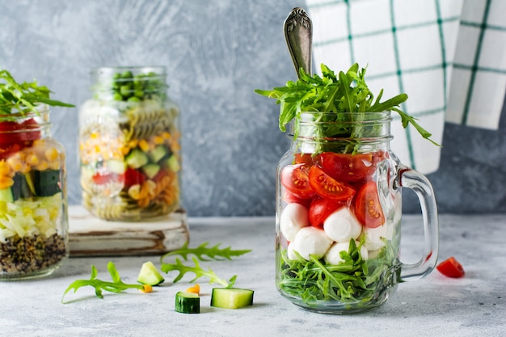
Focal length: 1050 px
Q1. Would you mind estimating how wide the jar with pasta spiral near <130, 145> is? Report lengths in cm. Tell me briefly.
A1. That'd be about 9 centimetres.

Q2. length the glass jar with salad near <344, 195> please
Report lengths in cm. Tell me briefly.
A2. Around 16 centimetres long.

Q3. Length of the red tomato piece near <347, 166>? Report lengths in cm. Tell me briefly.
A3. Somewhere around 4 centimetres.

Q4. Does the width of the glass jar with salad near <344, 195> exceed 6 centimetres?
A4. yep

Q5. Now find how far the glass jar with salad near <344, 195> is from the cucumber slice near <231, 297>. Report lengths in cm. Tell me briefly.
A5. approx 11 centimetres

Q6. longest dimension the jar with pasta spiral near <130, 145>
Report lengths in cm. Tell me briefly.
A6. It comes to about 13 centimetres.

